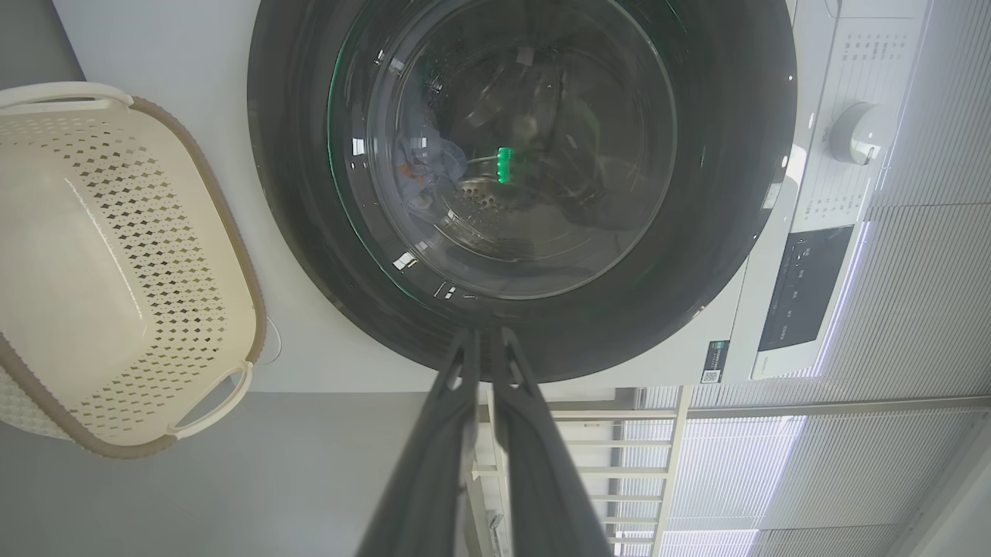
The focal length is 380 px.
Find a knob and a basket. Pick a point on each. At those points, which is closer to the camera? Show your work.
Knob: pixel (862, 132), depth ≈ 36.2 cm
Basket: pixel (132, 310), depth ≈ 44.3 cm
Comparison: 36.2 < 44.3
Closer: knob
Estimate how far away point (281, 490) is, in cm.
71.4
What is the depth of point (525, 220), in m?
0.438
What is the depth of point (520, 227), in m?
0.441
